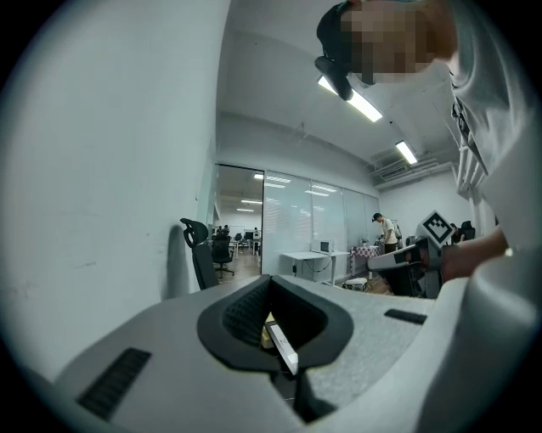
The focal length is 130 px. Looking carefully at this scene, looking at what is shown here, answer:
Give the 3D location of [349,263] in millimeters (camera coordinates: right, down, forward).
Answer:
(2078, 1256, 2982)

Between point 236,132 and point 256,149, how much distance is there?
1.859ft

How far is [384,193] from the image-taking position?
3.833m

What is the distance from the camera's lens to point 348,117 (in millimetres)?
1962

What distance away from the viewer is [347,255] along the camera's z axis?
2.963 m

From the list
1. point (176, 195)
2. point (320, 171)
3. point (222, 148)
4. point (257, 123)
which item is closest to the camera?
point (176, 195)

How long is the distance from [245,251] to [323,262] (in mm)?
2633

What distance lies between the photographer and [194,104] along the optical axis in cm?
59.0

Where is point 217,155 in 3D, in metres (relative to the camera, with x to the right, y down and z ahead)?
(-0.959, -1.098, 2.090)

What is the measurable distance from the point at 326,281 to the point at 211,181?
3088mm

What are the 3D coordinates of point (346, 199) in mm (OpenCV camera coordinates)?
(2036, -447, 3169)

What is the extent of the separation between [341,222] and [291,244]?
5.094 feet

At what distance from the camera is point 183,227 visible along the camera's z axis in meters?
0.811

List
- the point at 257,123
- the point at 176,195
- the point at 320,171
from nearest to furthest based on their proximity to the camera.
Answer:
the point at 176,195
the point at 257,123
the point at 320,171

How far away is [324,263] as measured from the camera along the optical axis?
8.749 feet

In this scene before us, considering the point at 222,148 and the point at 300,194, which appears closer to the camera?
the point at 222,148

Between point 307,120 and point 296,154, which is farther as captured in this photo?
point 296,154

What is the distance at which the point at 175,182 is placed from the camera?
0.613m

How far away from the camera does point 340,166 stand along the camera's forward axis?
324.5cm

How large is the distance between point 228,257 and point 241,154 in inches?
97.21

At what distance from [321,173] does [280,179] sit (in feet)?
3.798

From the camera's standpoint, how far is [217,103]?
1.754 meters

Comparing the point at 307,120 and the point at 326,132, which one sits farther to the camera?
the point at 326,132
